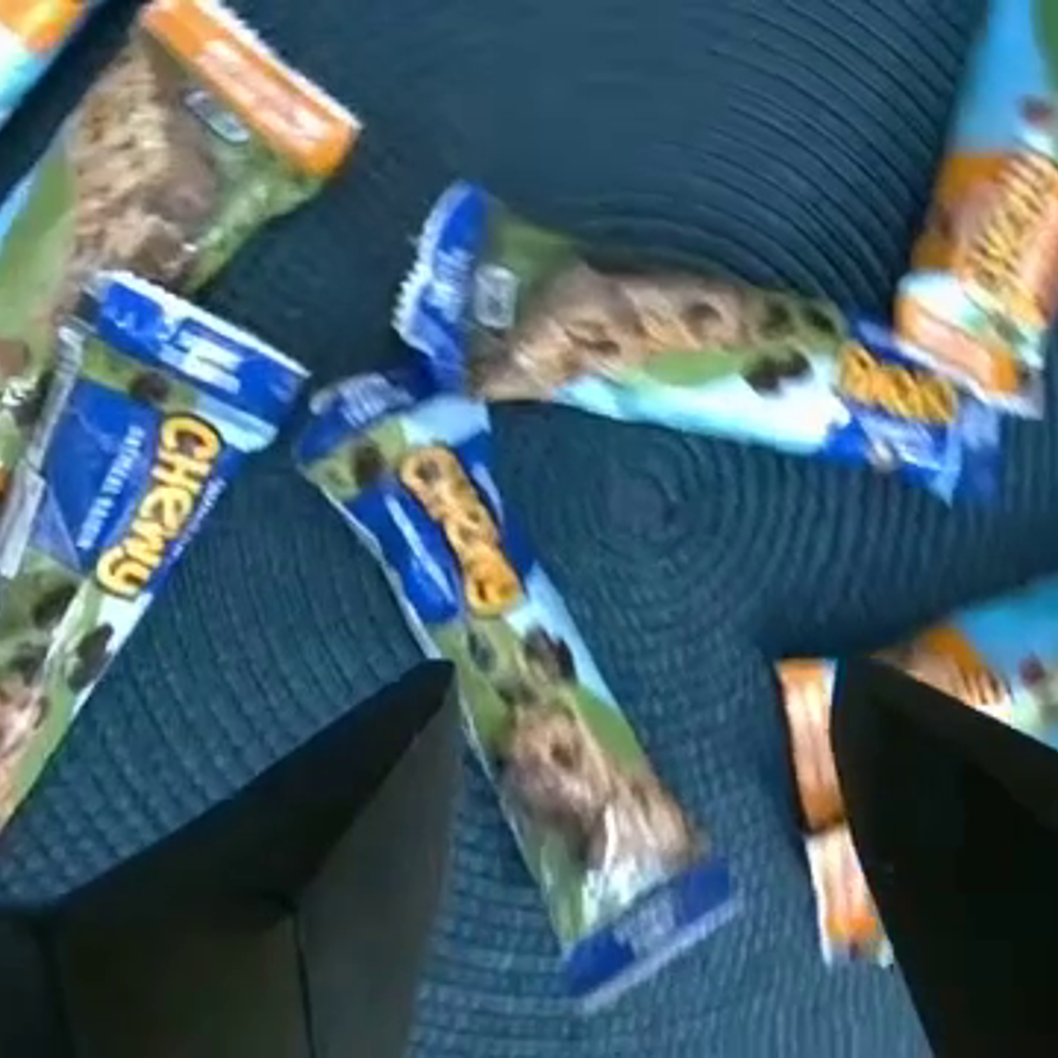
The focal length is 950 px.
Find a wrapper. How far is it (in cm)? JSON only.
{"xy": [630, 871], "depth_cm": 20.1}
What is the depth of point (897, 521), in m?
0.224
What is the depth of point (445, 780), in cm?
9.4
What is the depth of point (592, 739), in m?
0.192
